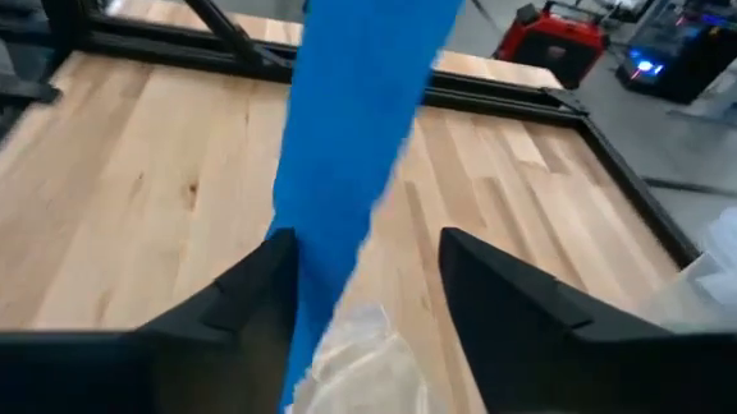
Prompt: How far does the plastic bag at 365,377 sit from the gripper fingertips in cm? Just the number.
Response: 24.2

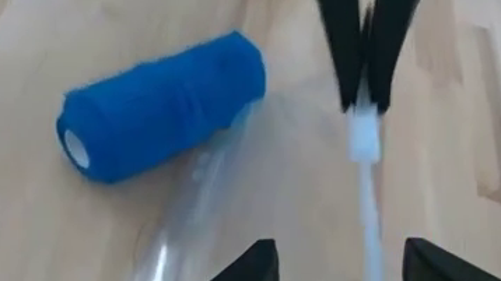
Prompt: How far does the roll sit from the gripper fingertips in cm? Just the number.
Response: 12.9

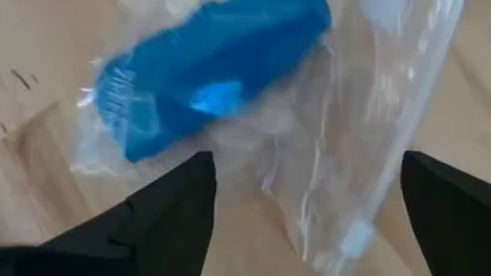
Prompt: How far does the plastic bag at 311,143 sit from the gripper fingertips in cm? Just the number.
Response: 8.9

